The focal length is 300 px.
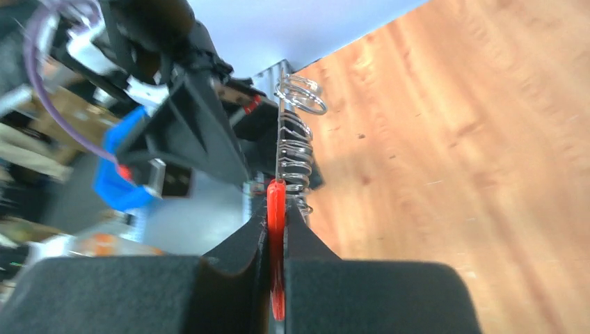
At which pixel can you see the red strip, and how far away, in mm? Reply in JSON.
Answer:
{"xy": [276, 209], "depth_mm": 111}

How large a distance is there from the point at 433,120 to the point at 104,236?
63.1 centimetres

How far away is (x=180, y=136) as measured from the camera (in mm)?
208

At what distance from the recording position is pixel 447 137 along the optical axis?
458 mm

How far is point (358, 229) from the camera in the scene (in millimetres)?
465

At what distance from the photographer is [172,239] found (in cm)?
68.4

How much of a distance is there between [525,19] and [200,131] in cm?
56.1

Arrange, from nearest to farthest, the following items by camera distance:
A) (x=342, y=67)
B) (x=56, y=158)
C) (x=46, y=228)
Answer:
(x=342, y=67) < (x=46, y=228) < (x=56, y=158)

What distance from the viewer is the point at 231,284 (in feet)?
0.149

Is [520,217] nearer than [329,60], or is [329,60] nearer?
[520,217]

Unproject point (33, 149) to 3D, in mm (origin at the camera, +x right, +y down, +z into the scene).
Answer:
(-2664, -164, 3052)

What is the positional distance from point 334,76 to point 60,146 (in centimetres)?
372.3

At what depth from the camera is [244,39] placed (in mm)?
721

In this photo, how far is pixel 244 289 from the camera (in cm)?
4.5

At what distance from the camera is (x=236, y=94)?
0.813 feet

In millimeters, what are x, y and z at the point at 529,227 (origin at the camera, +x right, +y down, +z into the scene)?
(284, 74, 355)

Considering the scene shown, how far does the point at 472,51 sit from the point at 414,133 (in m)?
0.175

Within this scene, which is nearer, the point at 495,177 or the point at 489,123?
the point at 495,177
